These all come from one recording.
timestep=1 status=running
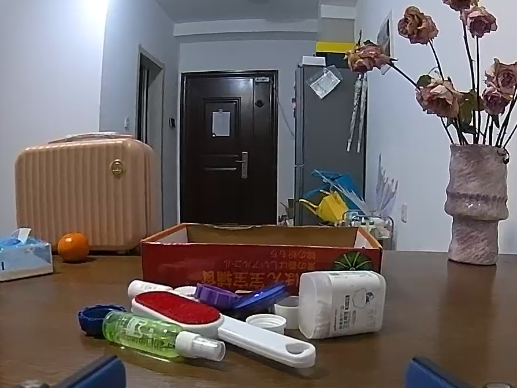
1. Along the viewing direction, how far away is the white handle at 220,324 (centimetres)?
41.2 centimeters
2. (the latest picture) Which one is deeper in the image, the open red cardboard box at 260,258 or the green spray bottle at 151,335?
the open red cardboard box
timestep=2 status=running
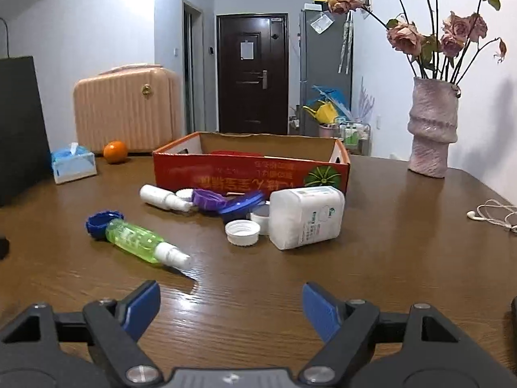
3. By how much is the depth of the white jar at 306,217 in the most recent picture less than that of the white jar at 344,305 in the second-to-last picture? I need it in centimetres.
9.6 centimeters
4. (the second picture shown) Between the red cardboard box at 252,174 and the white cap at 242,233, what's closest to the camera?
the white cap
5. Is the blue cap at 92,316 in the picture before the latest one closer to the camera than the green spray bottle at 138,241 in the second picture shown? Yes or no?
no
